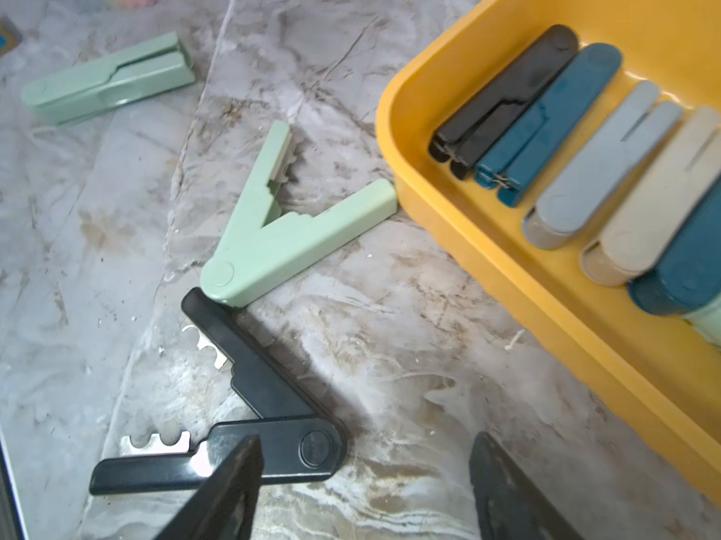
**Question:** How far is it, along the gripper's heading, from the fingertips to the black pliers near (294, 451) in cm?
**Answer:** 4.9 cm

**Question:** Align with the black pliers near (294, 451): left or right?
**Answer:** left

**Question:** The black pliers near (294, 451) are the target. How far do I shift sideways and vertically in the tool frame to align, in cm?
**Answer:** 4.0 cm left, 6.9 cm down

